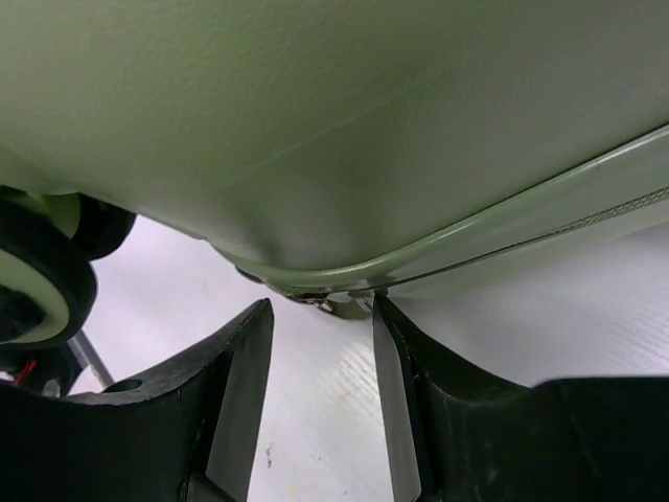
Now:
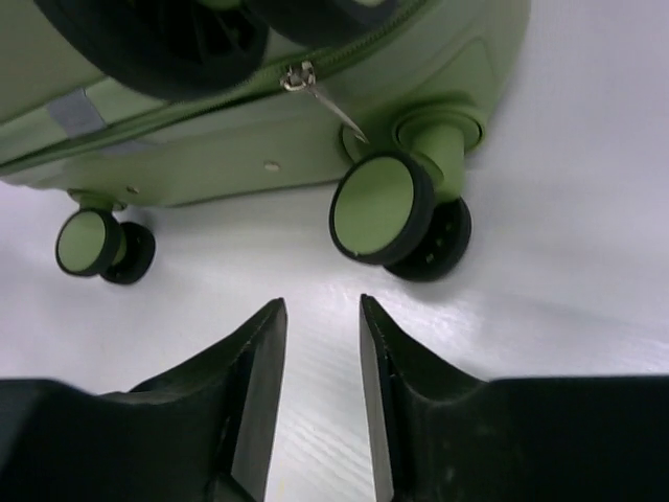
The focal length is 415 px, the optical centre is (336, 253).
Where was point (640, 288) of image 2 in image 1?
out of view
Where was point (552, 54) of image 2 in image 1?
out of view
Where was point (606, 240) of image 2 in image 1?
out of view
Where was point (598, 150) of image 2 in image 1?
out of view
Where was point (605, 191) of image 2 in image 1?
out of view
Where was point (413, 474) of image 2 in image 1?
on the gripper
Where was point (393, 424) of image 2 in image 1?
on the gripper
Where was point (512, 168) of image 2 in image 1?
out of view
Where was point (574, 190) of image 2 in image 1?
out of view
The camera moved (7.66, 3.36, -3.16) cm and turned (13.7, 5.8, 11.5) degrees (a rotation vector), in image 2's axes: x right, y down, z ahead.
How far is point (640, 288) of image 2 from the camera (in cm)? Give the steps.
In image 1: out of view, so can't triangulate
Depth by eye ~ 17.3 cm
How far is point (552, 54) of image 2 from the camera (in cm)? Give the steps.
In image 1: out of view, so can't triangulate
Depth by eye ~ 22.8 cm
